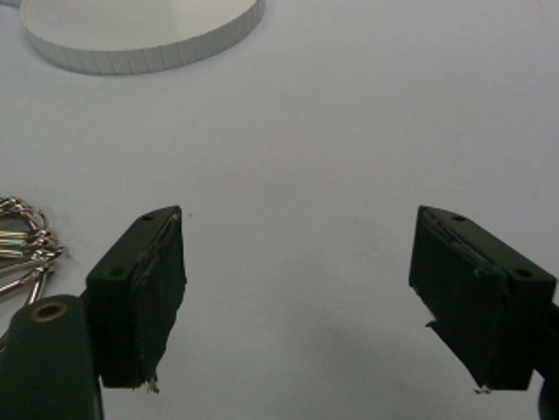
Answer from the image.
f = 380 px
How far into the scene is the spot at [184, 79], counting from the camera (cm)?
22.1
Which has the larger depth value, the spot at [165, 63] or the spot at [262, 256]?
spot at [165, 63]
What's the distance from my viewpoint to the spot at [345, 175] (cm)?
17.7
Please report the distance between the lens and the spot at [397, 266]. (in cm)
14.9
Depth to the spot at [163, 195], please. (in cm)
16.9
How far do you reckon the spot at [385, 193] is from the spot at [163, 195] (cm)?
9.9
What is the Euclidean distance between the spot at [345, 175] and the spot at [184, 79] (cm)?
11.4
